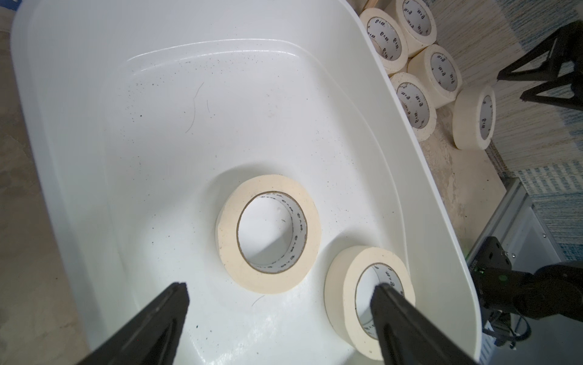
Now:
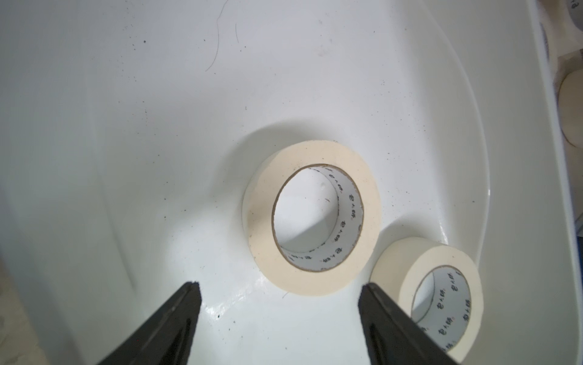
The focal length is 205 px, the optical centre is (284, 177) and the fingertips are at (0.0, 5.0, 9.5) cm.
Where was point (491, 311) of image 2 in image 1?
[423, 300]
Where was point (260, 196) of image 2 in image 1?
[227, 217]
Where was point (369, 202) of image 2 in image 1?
[311, 216]
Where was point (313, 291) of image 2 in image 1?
[272, 289]
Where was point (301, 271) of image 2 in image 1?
[262, 274]
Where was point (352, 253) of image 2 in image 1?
[301, 257]
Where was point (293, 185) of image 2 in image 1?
[254, 210]
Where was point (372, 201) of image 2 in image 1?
[312, 215]
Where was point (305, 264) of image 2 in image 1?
[266, 269]
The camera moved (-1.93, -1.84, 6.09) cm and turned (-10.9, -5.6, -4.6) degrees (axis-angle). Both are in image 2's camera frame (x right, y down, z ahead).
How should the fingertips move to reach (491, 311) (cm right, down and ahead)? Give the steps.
Same point in image 1: (423, 300)
Lens distortion: small
Corrected for the turn = (423, 300) rotated by (10.9, 5.6, 4.6) degrees = (430, 269)
Disparity in x = 430 - 491 = -61 px
Pixels from centre = 430 - 284 = 146 px
Depth = (focal length * move right - pixels from centre * move ahead) / disparity = (205 * (-1.93) - 146 * 6.09) / (-61) = (-395.65 - 889.14) / (-61) = -1284.79 / (-61) = 21.1 cm
Right of the camera: about 21.5 cm
Down from the camera: about 13.0 cm
From the fingertips = (right, down, depth) - fingertips = (21.5, 13.0, 21.1) - (0.0, 5.0, 9.5) = (21.5, 8.0, 11.6) cm
Between the fingers? no
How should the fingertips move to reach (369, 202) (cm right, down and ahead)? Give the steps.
Same point in image 1: (311, 216)
Lens distortion: small
Corrected for the turn = (311, 216) rotated by (10.9, 5.6, 4.6) degrees = (329, 180)
Disparity in x = 329 - 369 = -40 px
Pixels from centre = 329 - 284 = 45 px
Depth = (focal length * move right - pixels from centre * move ahead) / disparity = (205 * (-1.93) - 45 * 6.09) / (-40) = (-395.65 - 274.05) / (-40) = -669.7 / (-40) = 16.7 cm
Right of the camera: about 7.1 cm
Down from the camera: about 1.9 cm
From the fingertips = (right, down, depth) - fingertips = (7.1, 1.9, 16.7) - (0.0, 5.0, 9.5) = (7.1, -3.1, 7.2) cm
Between the fingers? no
